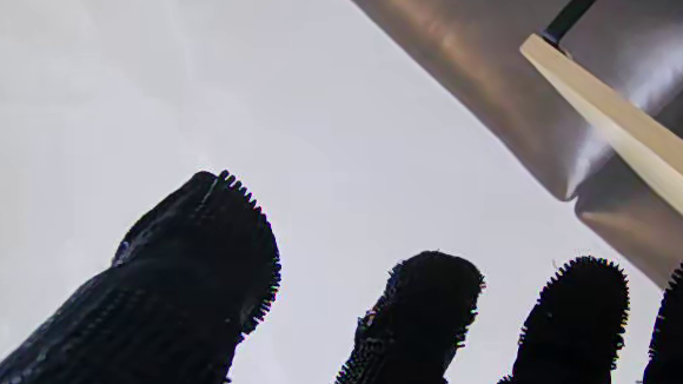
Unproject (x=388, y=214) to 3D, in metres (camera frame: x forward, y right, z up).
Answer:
(0.556, 0.042, -0.020)

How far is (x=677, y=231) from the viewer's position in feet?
1.480

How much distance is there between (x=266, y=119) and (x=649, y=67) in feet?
1.127

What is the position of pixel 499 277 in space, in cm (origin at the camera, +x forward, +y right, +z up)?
(50.8, 12.9, -6.9)

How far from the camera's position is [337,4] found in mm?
607

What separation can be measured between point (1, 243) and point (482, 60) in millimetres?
515

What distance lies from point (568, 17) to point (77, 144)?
0.523 meters

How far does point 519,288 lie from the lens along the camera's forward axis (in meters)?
0.499

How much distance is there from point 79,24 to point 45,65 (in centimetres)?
5.5

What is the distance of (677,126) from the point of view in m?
0.462

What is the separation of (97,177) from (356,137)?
0.277 meters

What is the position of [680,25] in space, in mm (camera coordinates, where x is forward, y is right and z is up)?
(468, 261, 128)

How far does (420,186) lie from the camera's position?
1.797 ft

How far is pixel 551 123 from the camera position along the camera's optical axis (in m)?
0.504

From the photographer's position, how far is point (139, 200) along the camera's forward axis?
66.4 centimetres

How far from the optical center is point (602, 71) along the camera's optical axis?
19.35 inches

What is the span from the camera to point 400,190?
555 millimetres

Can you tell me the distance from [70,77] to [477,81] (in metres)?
0.423

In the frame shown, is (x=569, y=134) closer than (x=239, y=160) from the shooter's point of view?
Yes
